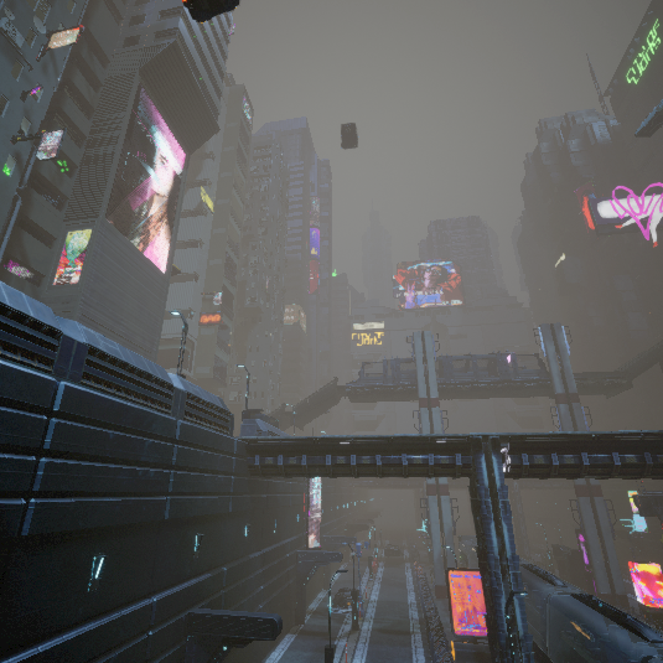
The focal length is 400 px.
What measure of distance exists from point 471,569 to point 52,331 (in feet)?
88.2

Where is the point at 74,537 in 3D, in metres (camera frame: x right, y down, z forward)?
(-6.85, 5.47, 10.25)

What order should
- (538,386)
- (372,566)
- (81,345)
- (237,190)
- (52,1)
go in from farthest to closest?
(237,190) > (372,566) > (538,386) > (52,1) > (81,345)

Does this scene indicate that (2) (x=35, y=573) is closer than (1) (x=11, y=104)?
Yes

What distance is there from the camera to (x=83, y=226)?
27364mm

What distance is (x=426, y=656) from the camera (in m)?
24.7

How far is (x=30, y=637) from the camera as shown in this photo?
8811 millimetres

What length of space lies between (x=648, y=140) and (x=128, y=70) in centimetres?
8191

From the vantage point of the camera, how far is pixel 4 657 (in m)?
8.26

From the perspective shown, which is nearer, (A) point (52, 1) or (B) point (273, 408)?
(A) point (52, 1)

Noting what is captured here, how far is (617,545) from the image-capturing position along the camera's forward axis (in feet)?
196

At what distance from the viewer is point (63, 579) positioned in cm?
981

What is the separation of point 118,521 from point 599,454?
21366mm

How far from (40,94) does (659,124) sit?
5370cm

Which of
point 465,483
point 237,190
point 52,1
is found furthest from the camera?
point 237,190

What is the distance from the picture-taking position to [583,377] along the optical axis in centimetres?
4401

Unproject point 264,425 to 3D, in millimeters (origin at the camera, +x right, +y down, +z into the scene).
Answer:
(-4856, 6708, 28082)

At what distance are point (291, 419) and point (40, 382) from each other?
39.0m

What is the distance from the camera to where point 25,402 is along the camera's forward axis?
8.83m

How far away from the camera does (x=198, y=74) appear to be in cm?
3832

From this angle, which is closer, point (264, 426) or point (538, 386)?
point (264, 426)

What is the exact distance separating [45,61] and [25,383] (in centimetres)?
2764

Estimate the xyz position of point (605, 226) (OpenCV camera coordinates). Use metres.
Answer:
(41.68, -16.14, 62.66)
